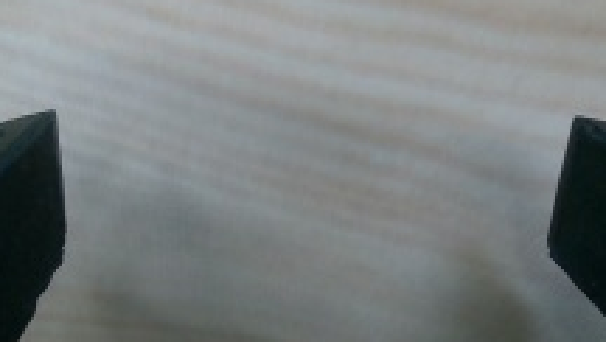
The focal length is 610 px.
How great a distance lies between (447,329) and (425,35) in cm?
6.3

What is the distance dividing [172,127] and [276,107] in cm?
2.2

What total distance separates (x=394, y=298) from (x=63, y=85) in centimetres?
7.9

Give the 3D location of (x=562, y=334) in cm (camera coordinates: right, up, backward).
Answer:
(4.4, -2.8, -11.1)

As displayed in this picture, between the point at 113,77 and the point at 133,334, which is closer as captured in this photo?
the point at 133,334

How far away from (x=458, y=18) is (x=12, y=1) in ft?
0.334

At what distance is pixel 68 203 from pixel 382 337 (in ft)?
0.204

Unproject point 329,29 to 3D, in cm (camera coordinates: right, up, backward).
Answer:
(0.6, 3.2, -13.5)

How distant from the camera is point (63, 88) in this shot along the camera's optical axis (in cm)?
12.4

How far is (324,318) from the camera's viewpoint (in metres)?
0.108

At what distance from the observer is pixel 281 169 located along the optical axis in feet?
0.392

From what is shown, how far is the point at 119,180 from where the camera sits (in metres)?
0.116

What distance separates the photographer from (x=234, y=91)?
0.126m

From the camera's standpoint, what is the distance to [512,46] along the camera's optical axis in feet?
0.445

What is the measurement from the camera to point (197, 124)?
122mm

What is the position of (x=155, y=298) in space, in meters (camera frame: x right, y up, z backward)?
(-0.026, -0.022, -0.108)

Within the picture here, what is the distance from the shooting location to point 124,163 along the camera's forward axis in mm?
118

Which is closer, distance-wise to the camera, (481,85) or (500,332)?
(500,332)

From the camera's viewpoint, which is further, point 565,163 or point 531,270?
point 531,270

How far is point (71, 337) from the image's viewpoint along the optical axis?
0.340 feet

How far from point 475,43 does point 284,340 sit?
0.076m
